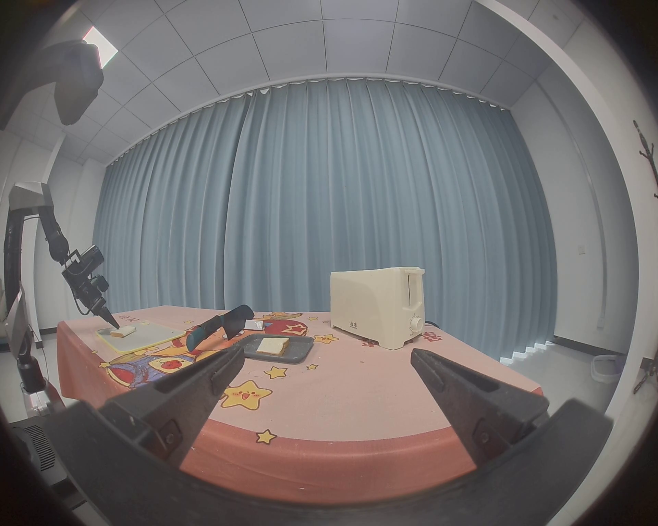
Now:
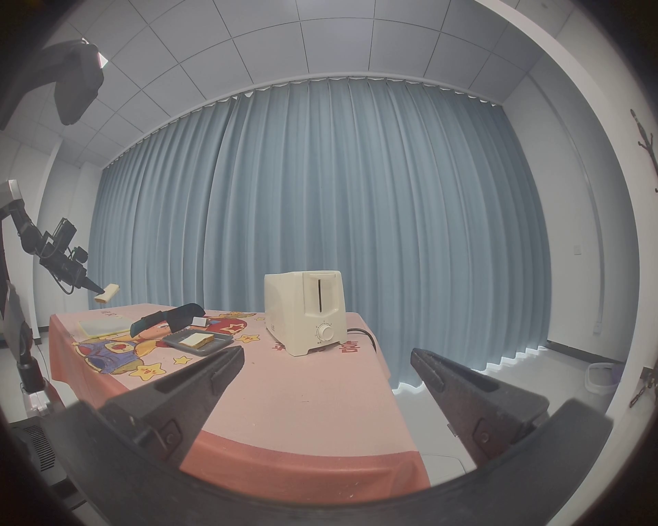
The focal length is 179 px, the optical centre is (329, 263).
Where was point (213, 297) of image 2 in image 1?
[235, 299]
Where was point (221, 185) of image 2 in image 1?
[240, 183]
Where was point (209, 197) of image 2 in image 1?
[228, 195]
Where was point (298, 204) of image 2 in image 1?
[324, 203]
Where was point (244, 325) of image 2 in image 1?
[303, 325]
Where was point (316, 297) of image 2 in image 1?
[407, 292]
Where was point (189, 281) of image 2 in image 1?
[206, 282]
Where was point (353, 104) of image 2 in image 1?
[373, 106]
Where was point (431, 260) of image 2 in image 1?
[452, 258]
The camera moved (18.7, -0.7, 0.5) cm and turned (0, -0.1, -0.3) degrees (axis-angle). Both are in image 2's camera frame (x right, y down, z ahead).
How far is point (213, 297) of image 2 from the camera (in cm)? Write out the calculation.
Same point in image 1: (235, 299)
Lens distortion: too large to triangulate
Estimated depth ≈ 122.2 cm
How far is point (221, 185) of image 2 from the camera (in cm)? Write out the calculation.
Same point in image 1: (240, 183)
Lens distortion: too large to triangulate
Estimated depth ≈ 127.5 cm
